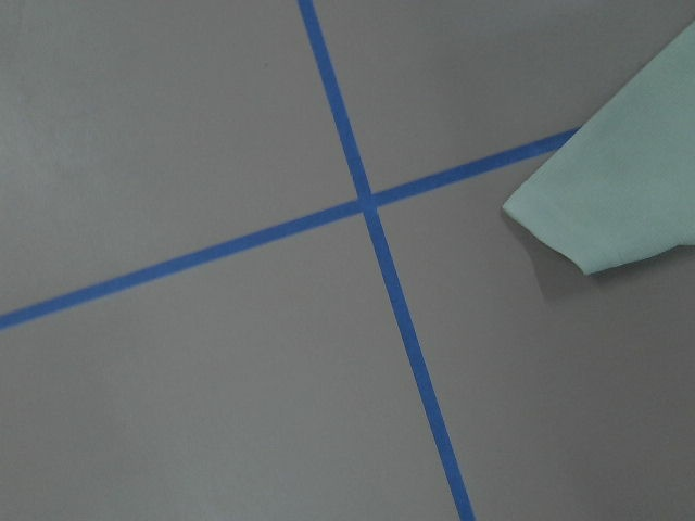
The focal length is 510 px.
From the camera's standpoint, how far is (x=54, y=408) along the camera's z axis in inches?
14.13

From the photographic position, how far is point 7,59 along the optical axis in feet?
1.20

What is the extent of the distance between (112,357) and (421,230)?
23.5 centimetres

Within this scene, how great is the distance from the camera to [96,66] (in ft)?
1.19

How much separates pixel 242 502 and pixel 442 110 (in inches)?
11.98

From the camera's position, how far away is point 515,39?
346 millimetres

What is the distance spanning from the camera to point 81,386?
1.175 feet

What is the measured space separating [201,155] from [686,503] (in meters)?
0.41

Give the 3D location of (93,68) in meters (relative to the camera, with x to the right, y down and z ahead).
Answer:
(-0.183, -0.140, 0.362)

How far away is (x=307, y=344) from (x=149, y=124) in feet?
0.63

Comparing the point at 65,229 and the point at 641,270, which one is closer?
the point at 641,270

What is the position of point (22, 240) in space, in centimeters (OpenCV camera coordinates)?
(-23.5, -1.7, 36.3)

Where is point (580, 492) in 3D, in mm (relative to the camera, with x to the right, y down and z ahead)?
(156, 153, 338)

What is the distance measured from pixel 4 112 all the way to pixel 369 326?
30.6cm

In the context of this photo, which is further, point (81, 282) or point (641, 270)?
point (81, 282)

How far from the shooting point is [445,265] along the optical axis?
0.35 meters

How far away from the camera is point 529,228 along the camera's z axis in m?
0.34

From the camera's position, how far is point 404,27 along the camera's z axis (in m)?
0.35

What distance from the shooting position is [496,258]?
0.34 meters

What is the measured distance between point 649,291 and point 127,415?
369mm
